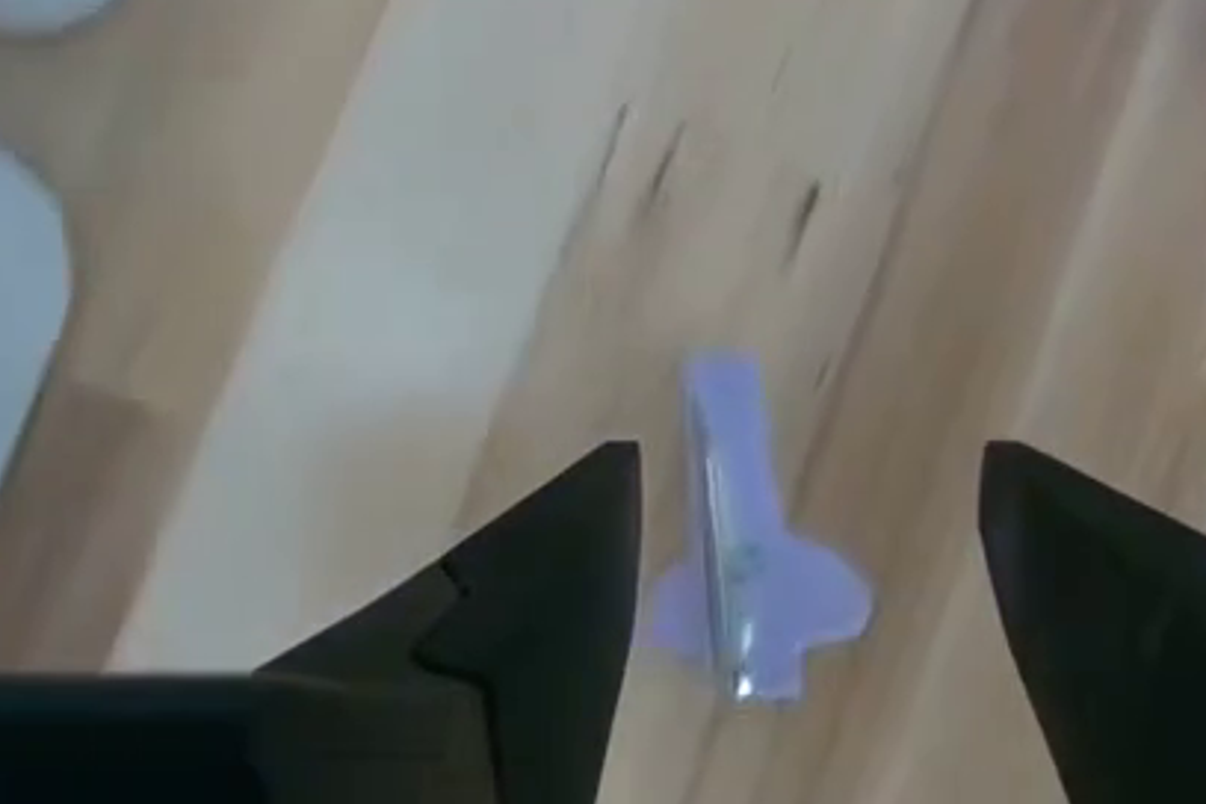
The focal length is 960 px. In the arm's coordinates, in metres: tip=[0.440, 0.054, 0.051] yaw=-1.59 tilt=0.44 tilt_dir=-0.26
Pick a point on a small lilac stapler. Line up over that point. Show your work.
Small lilac stapler: at (761, 598)
Going straight down, the gripper lands at: (753, 448)
Offset right in the image ~ 0.001 m
Offset up in the image ~ -0.025 m
Image right, in the arm's axes = (cos(yaw), sin(yaw)) = (cos(-1.59), sin(-1.59)) = (-0.019, -1.000)
Image up, in the arm's axes = (-sin(yaw), cos(yaw)) = (1.000, -0.019)
Move = offset right * image right + offset up * image up = 0.001 * (-0.019, -1.000) + (-0.025) * (1.000, -0.019) = (-0.025, -0.001) m
Target = tip + move = (0.440, 0.054) + (-0.025, -0.001) = (0.415, 0.053) m
Distance to move = sqrt((-0.025)**2 + (-0.001)**2) = 0.025 m
Lined up already (within 0.02 m)? 0.025 >= 0.02, so no
